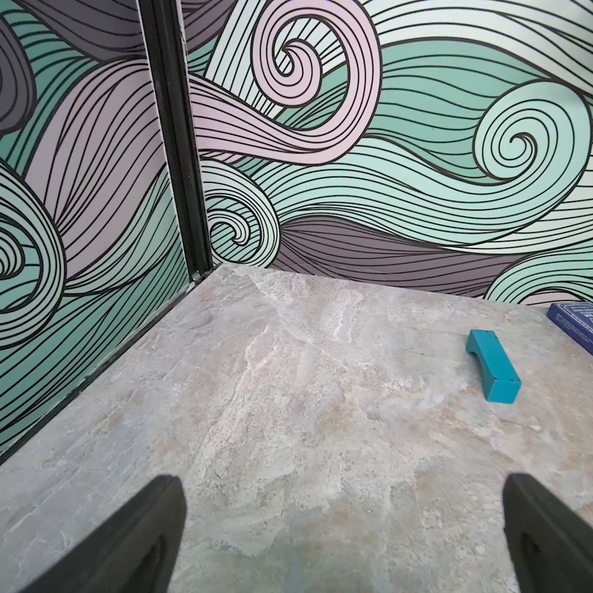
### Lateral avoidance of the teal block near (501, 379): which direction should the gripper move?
Left

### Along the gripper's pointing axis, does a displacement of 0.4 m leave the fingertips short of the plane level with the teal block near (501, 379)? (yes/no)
No

